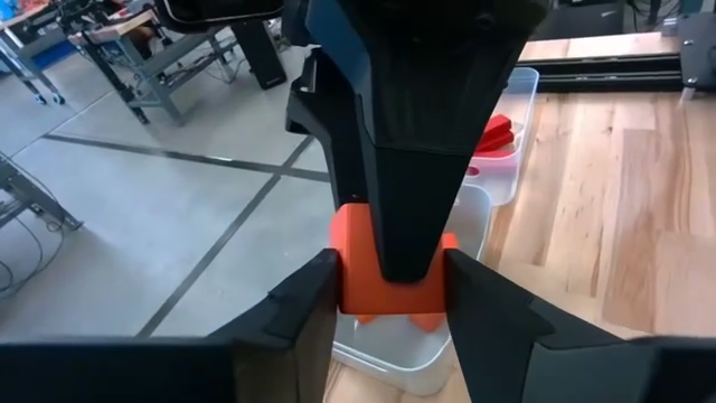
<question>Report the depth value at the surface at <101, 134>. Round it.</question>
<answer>I'd estimate 3.4 m.</answer>
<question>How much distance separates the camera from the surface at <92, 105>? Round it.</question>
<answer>Its depth is about 4.1 m.</answer>
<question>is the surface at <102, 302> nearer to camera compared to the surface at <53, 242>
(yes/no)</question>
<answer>yes</answer>
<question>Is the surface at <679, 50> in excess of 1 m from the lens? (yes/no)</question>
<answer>no</answer>
